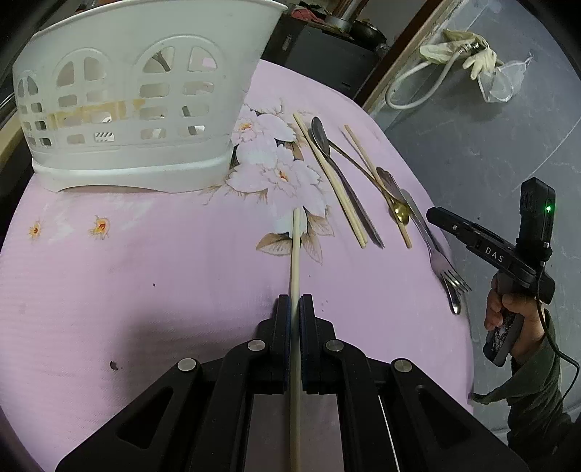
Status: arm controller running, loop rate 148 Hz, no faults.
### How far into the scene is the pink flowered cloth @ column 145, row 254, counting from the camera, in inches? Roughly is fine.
4

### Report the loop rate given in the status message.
148 Hz

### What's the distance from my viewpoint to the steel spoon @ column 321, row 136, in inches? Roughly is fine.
9

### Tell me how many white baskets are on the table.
One

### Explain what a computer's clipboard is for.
It temporarily holds copied or cut data so it can be pasted elsewhere.

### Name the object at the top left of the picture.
A white plastic basket

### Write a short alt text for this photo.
A gripper reaches over a pink floral surface with utensils scattered near a white container.

